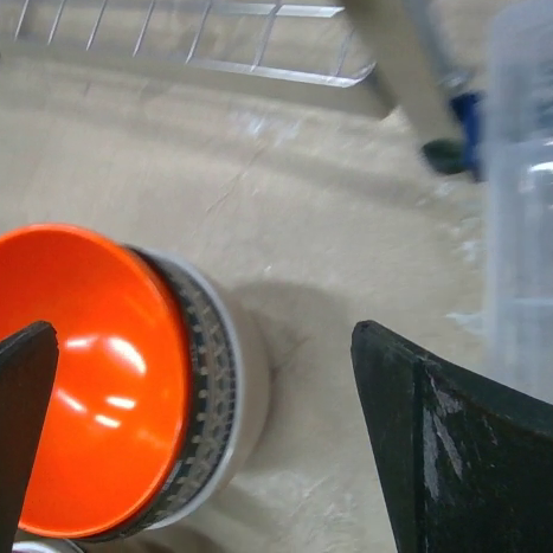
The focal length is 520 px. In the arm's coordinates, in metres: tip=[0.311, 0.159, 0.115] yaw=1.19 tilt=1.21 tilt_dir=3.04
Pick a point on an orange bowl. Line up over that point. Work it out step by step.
Orange bowl: at (51, 274)
Spot straight below the gripper: (339, 351)
Offset right in the picture ≈ -0.079 m
Offset up in the picture ≈ 0.028 m
Picture right, in the arm's axes = (cos(yaw), sin(yaw)) = (cos(1.19), sin(1.19)) = (0.372, 0.928)
Picture up, in the arm's axes = (-sin(yaw), cos(yaw)) = (-0.928, 0.372)
Move = offset right × picture right + offset up × picture up = -0.079 × (0.372, 0.928) + 0.028 × (-0.928, 0.372) = (-0.055, -0.063) m
Goal = tip + move = (0.311, 0.159) + (-0.055, -0.063) = (0.256, 0.096) m
Length of the move = √((-0.055)² + (-0.063)²) = 0.084 m
Lined up before moving (within 0.02 m)? 0.084 ≥ 0.02, so no
